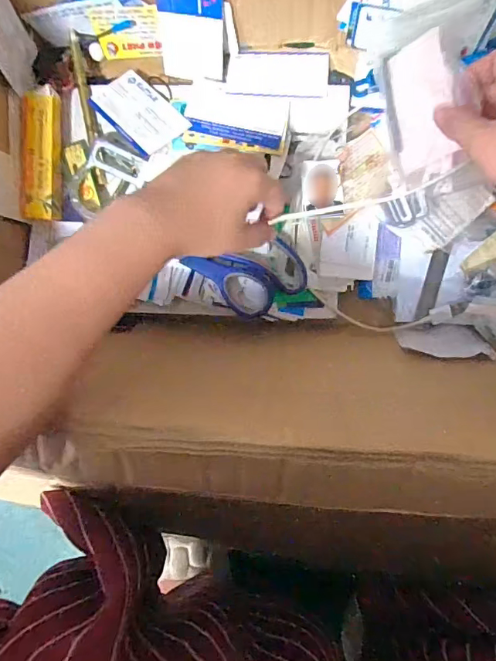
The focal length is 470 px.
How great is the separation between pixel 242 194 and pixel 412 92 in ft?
0.487

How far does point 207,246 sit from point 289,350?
0.157 m

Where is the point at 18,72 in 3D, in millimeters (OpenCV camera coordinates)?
(-201, -226, 414)

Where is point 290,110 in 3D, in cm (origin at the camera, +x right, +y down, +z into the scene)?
(3.7, -19.4, 41.7)

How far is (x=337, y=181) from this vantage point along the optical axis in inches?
16.28

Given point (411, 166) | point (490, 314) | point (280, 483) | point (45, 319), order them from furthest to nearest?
point (490, 314), point (411, 166), point (280, 483), point (45, 319)

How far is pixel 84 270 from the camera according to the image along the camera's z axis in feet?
0.759

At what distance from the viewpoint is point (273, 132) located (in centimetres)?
41.7

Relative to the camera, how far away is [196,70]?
1.429 ft

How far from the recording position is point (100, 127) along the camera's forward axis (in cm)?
43.6

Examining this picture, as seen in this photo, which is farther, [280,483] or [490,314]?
[490,314]

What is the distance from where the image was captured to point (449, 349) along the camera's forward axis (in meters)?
0.394

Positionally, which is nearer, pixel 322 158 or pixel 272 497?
pixel 272 497

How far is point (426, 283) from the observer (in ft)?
1.411

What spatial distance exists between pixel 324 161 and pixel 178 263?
0.157 m

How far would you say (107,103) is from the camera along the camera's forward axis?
16.66 inches

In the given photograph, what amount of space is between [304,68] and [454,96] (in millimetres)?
169

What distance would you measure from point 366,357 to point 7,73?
38.6 centimetres

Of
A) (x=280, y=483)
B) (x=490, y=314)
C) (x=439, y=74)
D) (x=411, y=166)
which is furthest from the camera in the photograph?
(x=490, y=314)

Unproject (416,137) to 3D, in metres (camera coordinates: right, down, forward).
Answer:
(0.122, -0.140, 0.342)

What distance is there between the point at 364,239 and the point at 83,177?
26.2 centimetres

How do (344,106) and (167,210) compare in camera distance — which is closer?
(167,210)

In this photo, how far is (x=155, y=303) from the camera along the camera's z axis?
0.430m
